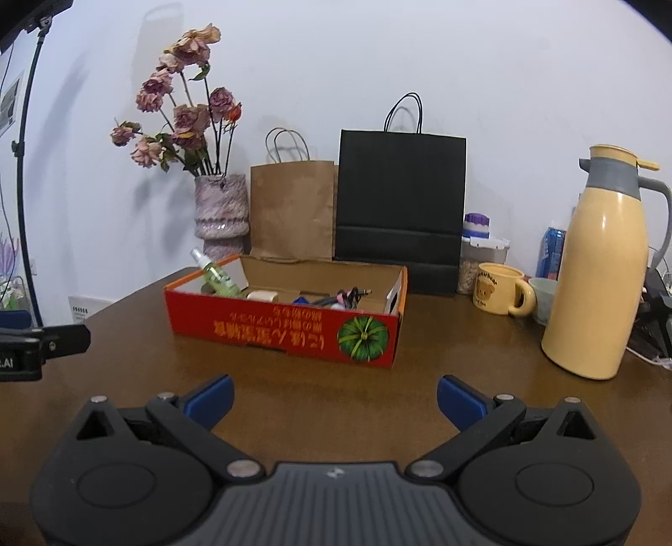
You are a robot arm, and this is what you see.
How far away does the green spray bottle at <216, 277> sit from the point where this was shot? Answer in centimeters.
47.6
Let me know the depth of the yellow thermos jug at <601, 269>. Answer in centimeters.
28.2
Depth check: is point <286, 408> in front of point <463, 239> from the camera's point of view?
yes
